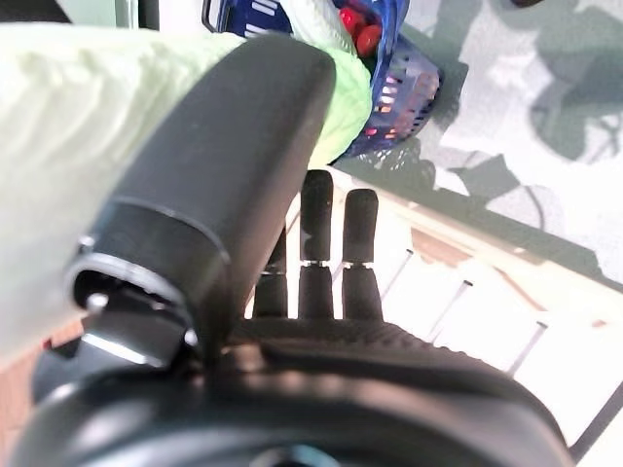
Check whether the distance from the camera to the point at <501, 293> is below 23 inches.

yes

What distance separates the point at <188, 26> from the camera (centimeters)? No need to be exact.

Close to 143 centimeters.

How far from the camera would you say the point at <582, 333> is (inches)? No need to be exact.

It's roughly 10 inches from the lens.

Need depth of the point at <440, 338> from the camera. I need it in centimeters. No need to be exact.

It's roughly 35 centimeters from the lens.

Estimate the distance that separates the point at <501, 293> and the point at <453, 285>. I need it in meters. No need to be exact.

Roughly 0.05 meters in a straight line.

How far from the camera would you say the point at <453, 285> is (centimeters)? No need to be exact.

34 centimeters.

